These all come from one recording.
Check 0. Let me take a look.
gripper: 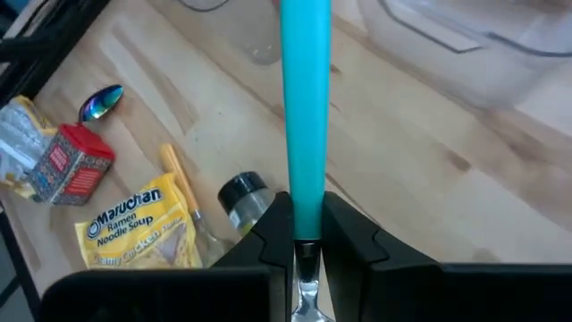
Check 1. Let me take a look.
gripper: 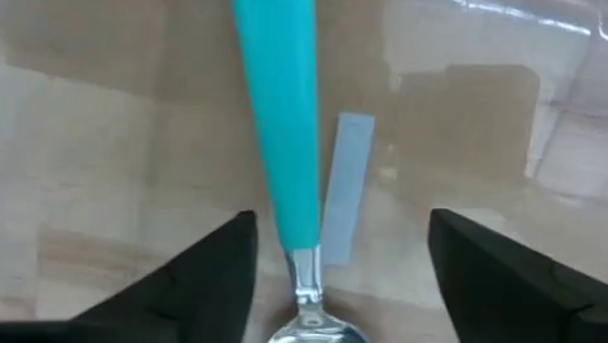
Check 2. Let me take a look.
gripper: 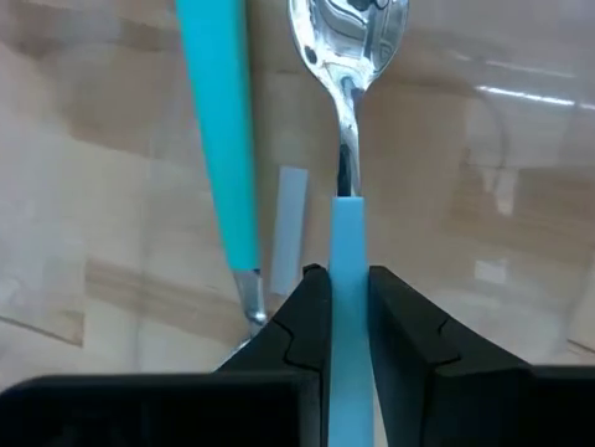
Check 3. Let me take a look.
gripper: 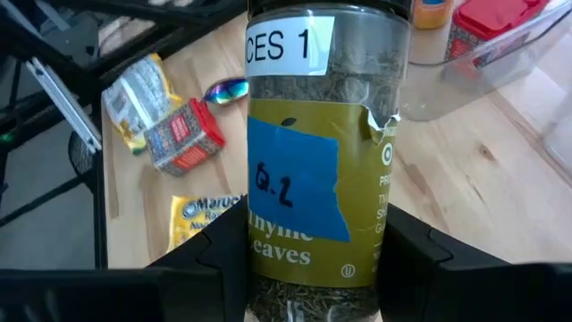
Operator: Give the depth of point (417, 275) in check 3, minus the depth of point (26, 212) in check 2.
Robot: -9.7 cm
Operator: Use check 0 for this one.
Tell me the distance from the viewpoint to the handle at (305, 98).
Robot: 8.7 cm
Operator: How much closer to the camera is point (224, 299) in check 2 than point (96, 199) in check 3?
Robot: 26.9 cm
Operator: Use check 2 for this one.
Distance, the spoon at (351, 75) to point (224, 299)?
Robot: 9.1 cm
